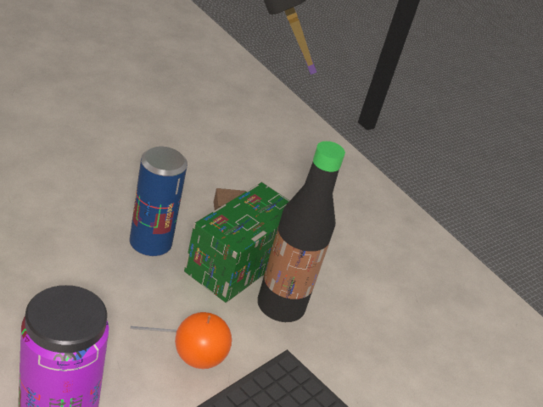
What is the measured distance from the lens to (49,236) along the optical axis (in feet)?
3.234

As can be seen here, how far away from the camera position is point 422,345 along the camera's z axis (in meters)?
0.979

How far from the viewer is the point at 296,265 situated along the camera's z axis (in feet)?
2.960

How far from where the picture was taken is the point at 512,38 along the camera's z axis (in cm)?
348.0

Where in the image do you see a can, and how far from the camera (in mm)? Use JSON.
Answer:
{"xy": [157, 200], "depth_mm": 935}

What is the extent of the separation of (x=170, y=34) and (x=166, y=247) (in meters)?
0.566

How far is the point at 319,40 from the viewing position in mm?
3079

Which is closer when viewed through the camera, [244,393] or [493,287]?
[244,393]

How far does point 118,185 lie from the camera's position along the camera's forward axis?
108.7 cm

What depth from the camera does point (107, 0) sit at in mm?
1481

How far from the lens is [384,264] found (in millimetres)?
1080

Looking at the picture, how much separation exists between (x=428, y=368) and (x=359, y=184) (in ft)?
1.119

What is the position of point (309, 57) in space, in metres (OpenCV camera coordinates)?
(0.052, -0.201, 1.125)

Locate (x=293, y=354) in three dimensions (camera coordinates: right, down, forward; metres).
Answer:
(0.024, 0.168, 0.907)

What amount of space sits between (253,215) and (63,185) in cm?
26.8

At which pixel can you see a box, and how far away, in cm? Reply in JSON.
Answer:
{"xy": [235, 242], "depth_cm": 92.8}

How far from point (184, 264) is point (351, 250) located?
0.230 metres

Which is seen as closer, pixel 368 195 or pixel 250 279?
pixel 250 279

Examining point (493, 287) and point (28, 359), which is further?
point (493, 287)
